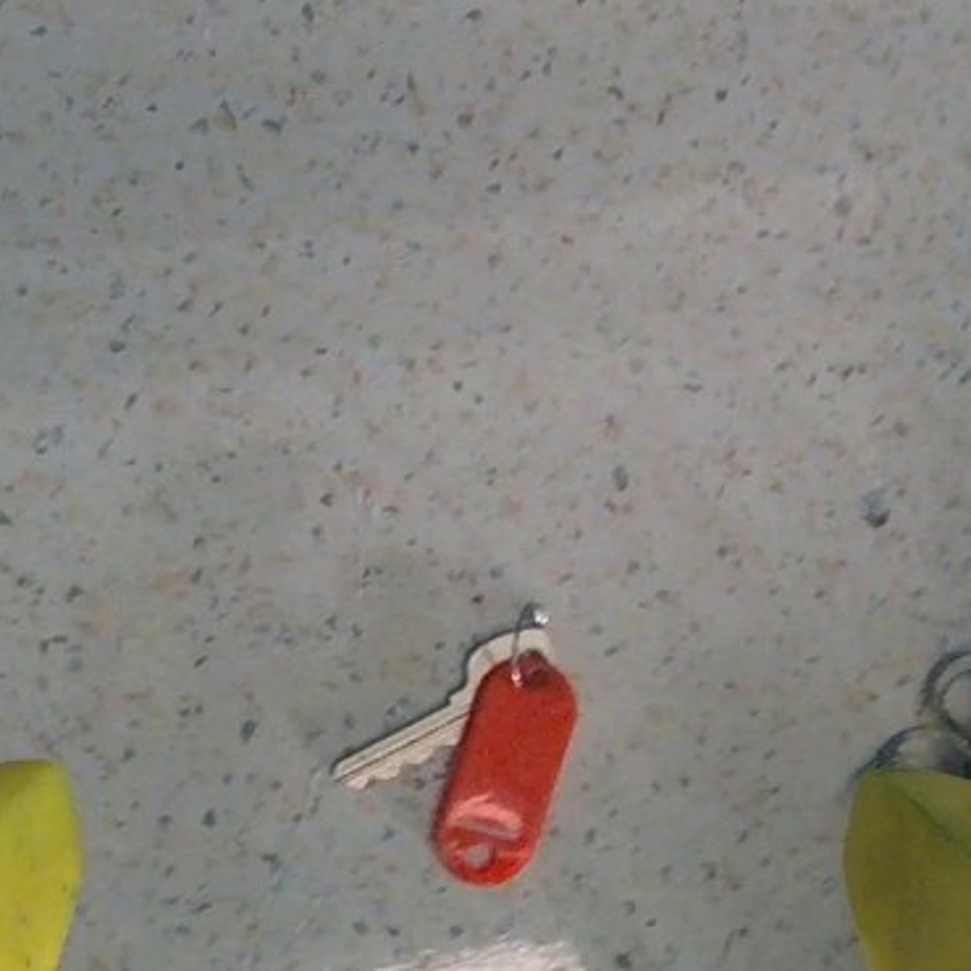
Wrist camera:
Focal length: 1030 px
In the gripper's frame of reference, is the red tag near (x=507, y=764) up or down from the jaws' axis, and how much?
8.5 cm down
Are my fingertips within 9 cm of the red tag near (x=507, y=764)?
No
